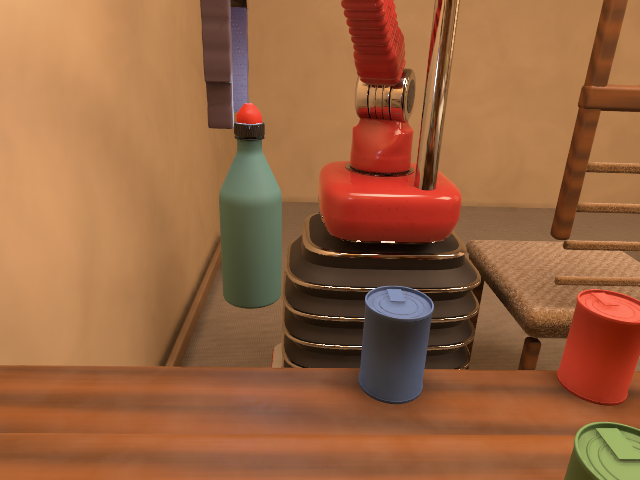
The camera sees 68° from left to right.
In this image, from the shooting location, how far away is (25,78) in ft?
2.706

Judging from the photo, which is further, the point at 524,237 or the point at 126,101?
the point at 524,237

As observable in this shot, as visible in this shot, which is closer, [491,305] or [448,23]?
[448,23]

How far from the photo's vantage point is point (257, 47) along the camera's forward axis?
10.908 feet

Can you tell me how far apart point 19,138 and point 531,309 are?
1133 mm

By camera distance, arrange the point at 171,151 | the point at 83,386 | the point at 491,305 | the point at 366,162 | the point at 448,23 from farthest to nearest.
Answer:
the point at 491,305
the point at 171,151
the point at 366,162
the point at 448,23
the point at 83,386

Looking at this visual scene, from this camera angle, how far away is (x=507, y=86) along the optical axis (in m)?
3.476

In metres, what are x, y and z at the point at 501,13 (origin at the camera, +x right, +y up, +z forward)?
(1.253, 1.563, 3.294)

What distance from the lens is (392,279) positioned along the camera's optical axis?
115.8cm

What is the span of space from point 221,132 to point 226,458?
266.5 centimetres

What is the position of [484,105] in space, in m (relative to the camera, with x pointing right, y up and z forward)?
(1.213, 0.992, 3.521)

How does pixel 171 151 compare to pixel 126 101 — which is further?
pixel 171 151

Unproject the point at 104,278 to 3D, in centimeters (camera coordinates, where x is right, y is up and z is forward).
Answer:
(-53.2, -9.5, 117.9)

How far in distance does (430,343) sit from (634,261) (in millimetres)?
742

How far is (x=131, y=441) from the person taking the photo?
377 millimetres

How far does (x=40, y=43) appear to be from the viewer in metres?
0.869

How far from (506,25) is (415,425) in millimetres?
3563

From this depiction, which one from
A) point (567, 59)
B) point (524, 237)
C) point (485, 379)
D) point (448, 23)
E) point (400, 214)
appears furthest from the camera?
point (567, 59)

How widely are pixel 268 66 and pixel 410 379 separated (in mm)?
3270

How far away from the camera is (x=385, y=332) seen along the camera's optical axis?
0.412 metres

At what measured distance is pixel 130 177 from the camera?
134.4cm

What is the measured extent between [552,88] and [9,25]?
3579 mm

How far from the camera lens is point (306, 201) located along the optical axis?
3.750 meters
